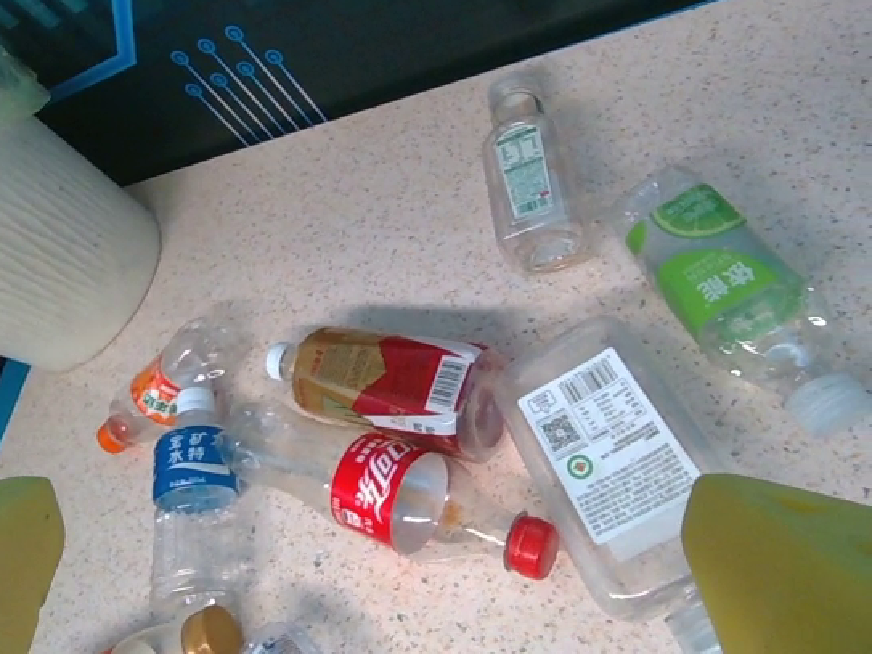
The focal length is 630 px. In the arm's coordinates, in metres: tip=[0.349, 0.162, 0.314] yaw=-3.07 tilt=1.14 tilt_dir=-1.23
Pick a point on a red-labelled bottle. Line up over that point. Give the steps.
Red-labelled bottle: pixel (391, 494)
Where the gripper would land: (679, 649)
Gap right in the picture ≈ -0.123 m
Gap up in the picture ≈ 0.078 m
Picture right, in the arm's axes = (cos(yaw), sin(yaw)) = (cos(-3.07), sin(-3.07)) = (-0.997, -0.072)
Picture up, in the arm's axes = (-sin(yaw), cos(yaw)) = (0.072, -0.997)
Move = gap right × picture right + gap up × picture up = -0.123 × (-0.997, -0.072) + 0.078 × (0.072, -0.997) = (0.128, -0.069) m
Goal = tip + move = (0.349, 0.162) + (0.128, -0.069) = (0.477, 0.093) m
Length of the move = √(0.128² + (-0.069)²) = 0.145 m
Lined up before moving (within 0.02 m)? 0.145 ≥ 0.02, so no
